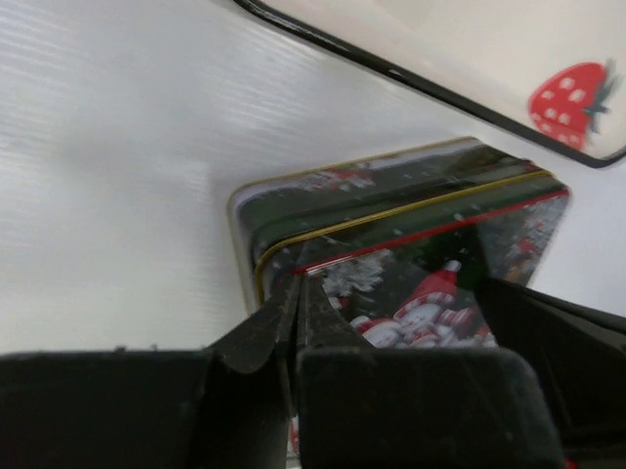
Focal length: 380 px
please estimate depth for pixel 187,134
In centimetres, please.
Seen from the camera, pixel 187,134 lies at a depth of 17.5 cm.
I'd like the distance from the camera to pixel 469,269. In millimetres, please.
The depth of pixel 469,269 is 197 mm.
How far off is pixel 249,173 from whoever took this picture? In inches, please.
Relative to the camera, pixel 249,173 sits at a depth of 7.7 in.
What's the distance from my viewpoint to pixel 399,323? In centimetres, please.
Pixel 399,323 appears at a camera distance of 19.9 cm.
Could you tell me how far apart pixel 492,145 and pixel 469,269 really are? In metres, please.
A straight line from pixel 492,145 to pixel 469,269 would be 0.105 m long.
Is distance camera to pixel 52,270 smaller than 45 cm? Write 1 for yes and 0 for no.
1
